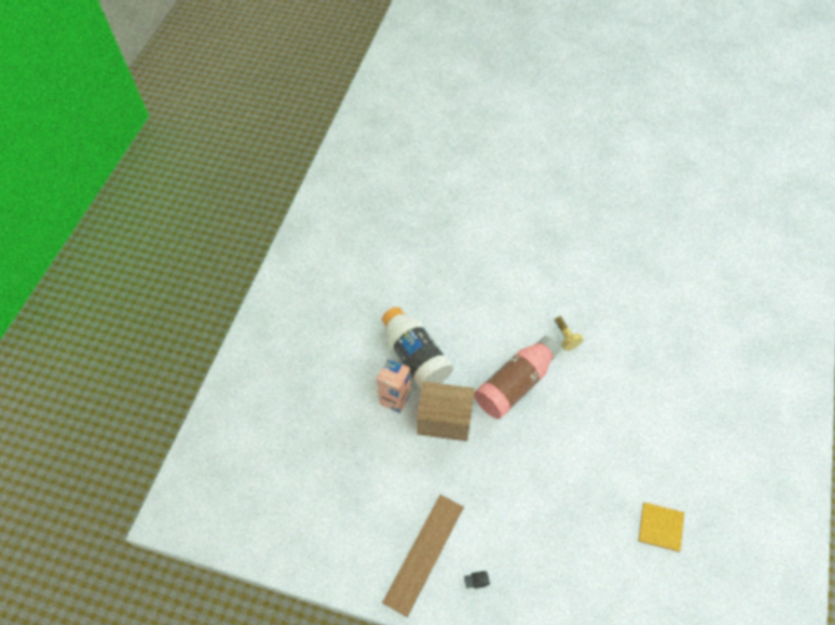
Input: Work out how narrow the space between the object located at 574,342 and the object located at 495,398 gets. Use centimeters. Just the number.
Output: 1.2
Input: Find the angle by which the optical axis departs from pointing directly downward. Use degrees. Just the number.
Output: 32
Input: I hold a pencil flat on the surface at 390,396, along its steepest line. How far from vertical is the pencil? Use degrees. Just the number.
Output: 0
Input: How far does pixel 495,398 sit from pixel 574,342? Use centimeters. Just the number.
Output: 13.9
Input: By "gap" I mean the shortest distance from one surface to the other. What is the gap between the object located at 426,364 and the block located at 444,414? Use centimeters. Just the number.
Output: 0.6
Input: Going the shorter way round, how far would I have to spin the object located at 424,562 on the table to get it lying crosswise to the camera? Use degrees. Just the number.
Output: 62
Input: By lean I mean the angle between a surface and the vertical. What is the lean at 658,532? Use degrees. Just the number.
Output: 90
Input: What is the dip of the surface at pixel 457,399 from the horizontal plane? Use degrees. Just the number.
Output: 0
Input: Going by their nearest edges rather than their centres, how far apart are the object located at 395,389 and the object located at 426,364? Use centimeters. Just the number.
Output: 0.9
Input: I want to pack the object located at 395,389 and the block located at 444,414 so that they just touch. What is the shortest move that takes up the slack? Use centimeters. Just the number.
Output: 1.7
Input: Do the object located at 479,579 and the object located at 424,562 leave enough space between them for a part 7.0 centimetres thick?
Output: no
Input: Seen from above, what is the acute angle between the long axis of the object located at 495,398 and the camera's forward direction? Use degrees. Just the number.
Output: 46
